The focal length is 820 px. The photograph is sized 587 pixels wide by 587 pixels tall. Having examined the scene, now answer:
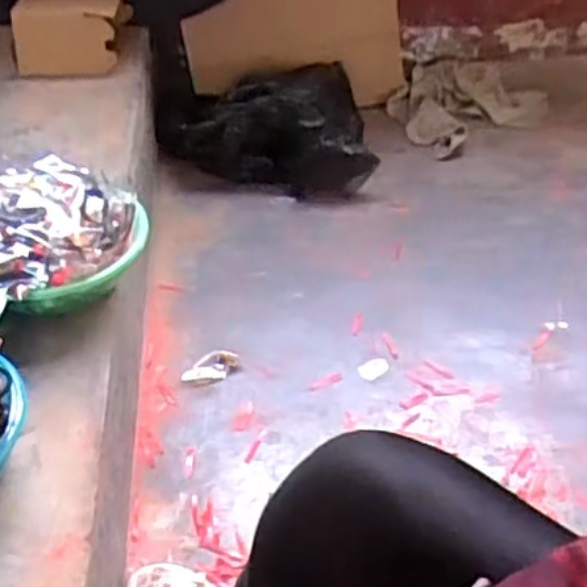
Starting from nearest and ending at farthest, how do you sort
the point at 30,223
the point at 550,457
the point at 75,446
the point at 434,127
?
the point at 75,446
the point at 30,223
the point at 550,457
the point at 434,127

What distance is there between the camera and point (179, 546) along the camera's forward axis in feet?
3.102

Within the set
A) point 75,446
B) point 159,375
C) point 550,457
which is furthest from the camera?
point 159,375

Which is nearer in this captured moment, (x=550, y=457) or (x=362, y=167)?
(x=550, y=457)

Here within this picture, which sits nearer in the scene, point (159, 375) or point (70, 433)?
point (70, 433)

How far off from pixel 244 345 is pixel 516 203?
2.016 feet

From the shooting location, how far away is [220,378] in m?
1.174

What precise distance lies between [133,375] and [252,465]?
0.191 meters

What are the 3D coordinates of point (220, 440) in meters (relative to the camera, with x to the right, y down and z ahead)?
(-0.099, 0.198, 1.095)

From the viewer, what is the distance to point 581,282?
1.339 metres

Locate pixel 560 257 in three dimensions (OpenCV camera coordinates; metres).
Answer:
(0.435, -0.058, 1.391)

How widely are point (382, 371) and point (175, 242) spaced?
0.471 m

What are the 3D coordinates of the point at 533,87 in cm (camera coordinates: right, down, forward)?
(51.0, -43.8, 182.7)

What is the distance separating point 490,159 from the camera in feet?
5.353

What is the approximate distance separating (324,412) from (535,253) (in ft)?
1.677

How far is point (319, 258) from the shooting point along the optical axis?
4.683 feet

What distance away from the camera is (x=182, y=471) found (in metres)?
1.043

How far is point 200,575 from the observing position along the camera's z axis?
875 millimetres

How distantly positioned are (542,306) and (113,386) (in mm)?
692

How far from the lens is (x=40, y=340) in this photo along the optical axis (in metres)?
0.928

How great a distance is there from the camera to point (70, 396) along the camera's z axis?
87.3 centimetres

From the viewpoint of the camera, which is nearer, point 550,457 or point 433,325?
point 550,457

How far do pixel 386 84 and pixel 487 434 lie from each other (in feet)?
3.968
